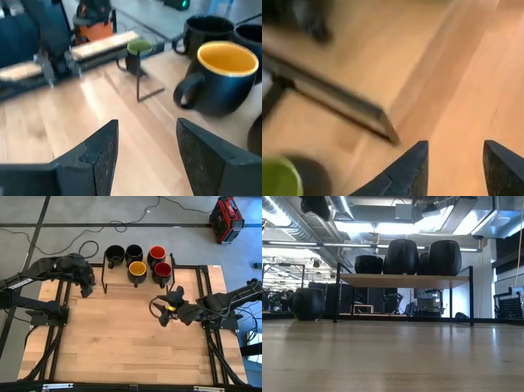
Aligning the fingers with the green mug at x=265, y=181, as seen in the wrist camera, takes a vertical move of 13.6 centimeters down.
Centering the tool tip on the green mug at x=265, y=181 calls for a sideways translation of 21.3 centimeters left.
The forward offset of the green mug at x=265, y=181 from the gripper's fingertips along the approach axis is 15.8 centimeters.
